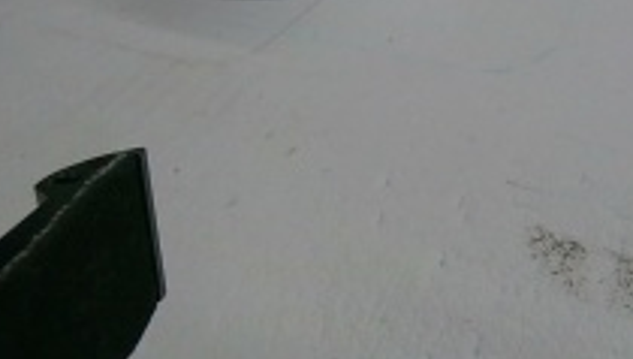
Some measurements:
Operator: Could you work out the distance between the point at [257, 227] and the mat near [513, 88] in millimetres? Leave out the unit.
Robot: 123
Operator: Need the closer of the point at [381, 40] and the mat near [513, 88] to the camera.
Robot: mat near [513, 88]
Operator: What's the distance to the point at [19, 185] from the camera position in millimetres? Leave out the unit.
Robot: 267
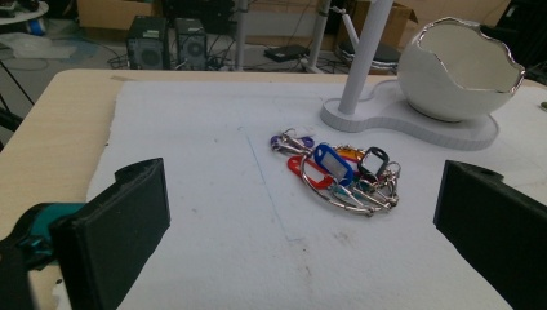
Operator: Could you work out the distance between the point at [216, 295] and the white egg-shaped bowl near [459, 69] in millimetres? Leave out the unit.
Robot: 422
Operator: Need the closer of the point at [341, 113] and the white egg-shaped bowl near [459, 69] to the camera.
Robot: point at [341, 113]
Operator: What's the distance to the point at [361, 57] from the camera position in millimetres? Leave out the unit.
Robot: 299
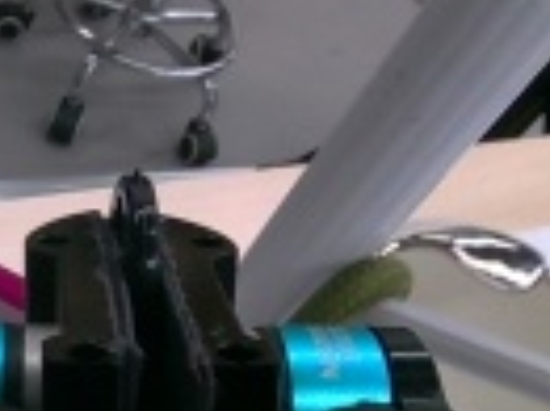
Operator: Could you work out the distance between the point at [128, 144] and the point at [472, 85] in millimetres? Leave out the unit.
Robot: 1356
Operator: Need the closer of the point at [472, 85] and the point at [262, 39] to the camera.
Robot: point at [472, 85]
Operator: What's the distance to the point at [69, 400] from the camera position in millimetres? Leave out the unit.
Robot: 80
